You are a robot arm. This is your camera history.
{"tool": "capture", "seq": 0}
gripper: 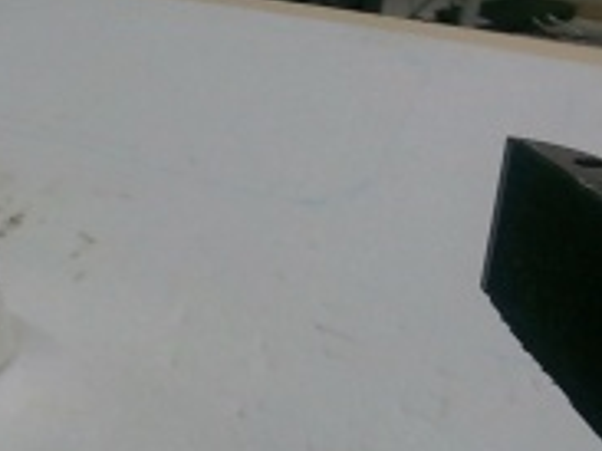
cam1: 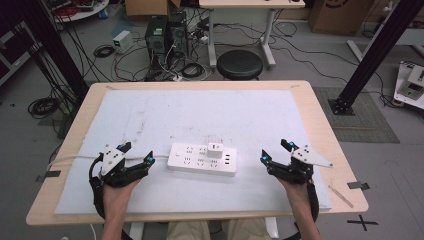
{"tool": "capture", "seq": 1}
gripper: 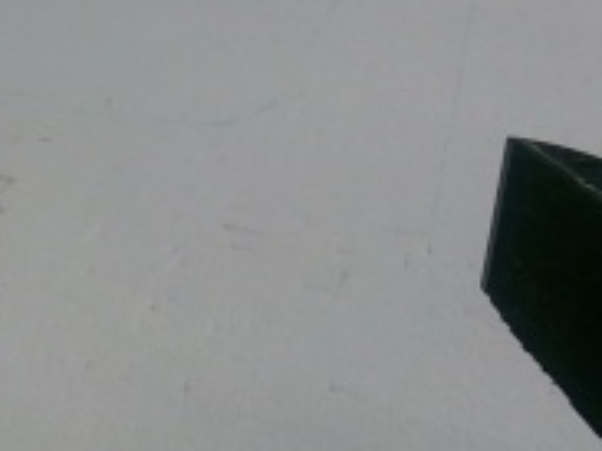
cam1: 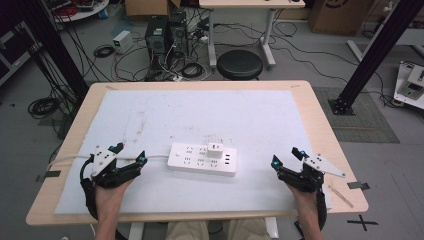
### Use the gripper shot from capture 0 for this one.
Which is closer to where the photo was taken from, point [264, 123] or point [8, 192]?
point [8, 192]

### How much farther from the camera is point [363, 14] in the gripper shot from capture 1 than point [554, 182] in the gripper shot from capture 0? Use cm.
29.2 cm

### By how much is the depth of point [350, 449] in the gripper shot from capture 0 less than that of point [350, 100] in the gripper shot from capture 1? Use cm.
11.5 cm

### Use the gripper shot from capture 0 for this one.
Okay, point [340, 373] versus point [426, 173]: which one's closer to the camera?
point [340, 373]

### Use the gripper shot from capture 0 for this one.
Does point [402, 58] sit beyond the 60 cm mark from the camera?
no

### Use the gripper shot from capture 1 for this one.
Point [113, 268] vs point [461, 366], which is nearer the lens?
point [461, 366]

